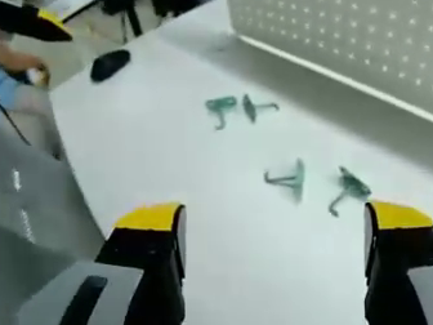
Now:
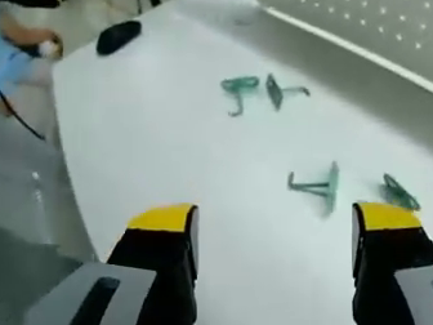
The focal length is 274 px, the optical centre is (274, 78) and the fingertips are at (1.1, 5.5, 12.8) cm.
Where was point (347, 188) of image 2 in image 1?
[313, 181]
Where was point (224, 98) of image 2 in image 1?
[208, 116]
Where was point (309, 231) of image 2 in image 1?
[285, 224]
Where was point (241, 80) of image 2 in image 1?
[222, 100]
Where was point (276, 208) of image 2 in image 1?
[254, 205]
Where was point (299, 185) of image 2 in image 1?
[273, 179]
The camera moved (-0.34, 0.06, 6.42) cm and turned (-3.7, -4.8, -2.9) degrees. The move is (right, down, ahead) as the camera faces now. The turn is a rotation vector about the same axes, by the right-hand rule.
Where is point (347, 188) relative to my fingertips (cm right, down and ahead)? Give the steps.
Match in image 1: (313, 181)
Lens distortion: too large to triangulate
Estimated depth ≈ 21.5 cm
Right of the camera ≈ 6.2 cm
Down from the camera ≈ 9.4 cm
From the fingertips = (right, down, depth) - fingertips = (6.2, 9.4, 21.5) - (1.1, 5.5, 12.8) = (5.1, 3.9, 8.7) cm
Is that point where the fingertips would close? no
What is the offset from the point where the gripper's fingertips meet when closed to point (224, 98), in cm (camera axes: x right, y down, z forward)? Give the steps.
Match in image 1: (208, 116)
Lens distortion: small
Without the rotation = (208, 116) rotated by (3.7, 4.8, 2.9) degrees = (231, 95)
Shift in x = 231 - 224 = 7 px, too small to triangulate
Estimated depth ≈ 31.6 cm
Right of the camera = (x - centre x) × depth / focal length = (224 - 274) × 31.6 / 274 = -5.8 cm
Down from the camera = (y - centre y) × depth / focal length = (98 - 78) × 31.6 / 274 = 2.3 cm
From the fingertips = (right, down, depth) - fingertips = (-5.8, 2.3, 31.6) - (1.1, 5.5, 12.8) = (-6.9, -3.2, 18.8) cm
Is that point where the fingertips would close? no
